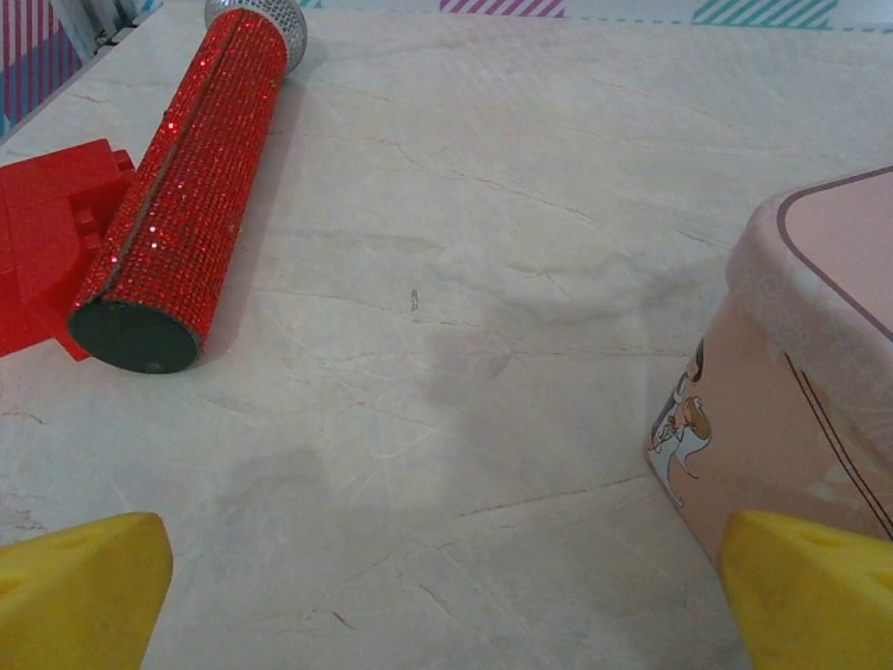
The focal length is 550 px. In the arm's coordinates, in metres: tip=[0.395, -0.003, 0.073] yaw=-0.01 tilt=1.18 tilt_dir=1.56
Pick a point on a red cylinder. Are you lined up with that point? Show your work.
Red cylinder: at (149, 292)
Going straight down, the gripper lands at: (440, 628)
Offset right in the image ≈ -0.085 m
Offset up in the image ≈ 0.080 m
Image right, in the arm's axes = (cos(yaw), sin(yaw)) = (cos(-0.01), sin(-0.01)) = (1.000, -0.010)
Image up, in the arm's axes = (-sin(yaw), cos(yaw)) = (0.010, 1.000)
Move = offset right · image right + offset up · image up = -0.085 · (1.000, -0.010) + 0.080 · (0.010, 1.000) = (-0.084, 0.081) m
Goal = tip + move = (0.395, -0.003) + (-0.084, 0.081) = (0.311, 0.078) m
Length of the move = √((-0.084)² + 0.081²) = 0.117 m
Lined up (within 0.02 m)? 0.117 ≥ 0.02, so no
